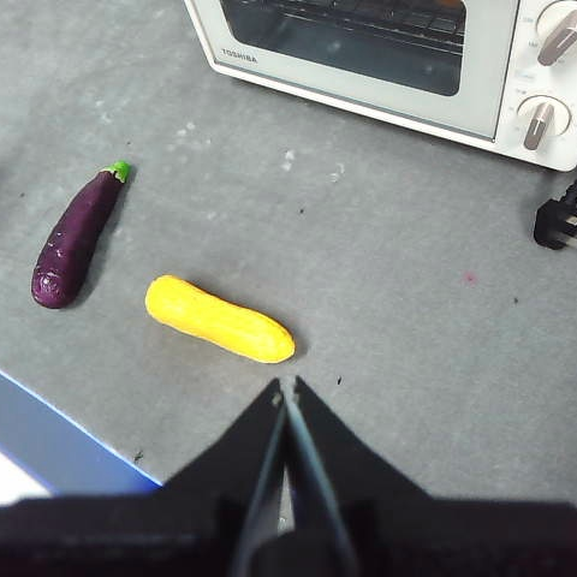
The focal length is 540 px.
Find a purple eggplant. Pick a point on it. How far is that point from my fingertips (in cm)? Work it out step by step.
Where the fingertips would meet: pixel (286, 391), depth ≈ 13.4 cm
Purple eggplant: pixel (59, 273), depth ≈ 46.7 cm
Forward = object depth − fingertip depth = 46.7 − 13.4 = 33.3 cm
Right of the fingertips ≈ -19.6 cm
Down from the fingertips ≈ -3.7 cm
Straight-line distance = √(forward² + right² + down²) = √(33.3² + (-19.6)² + (-3.7)²) = 38.8 cm
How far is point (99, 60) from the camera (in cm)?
64.4
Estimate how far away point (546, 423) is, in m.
0.371
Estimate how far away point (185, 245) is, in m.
0.497
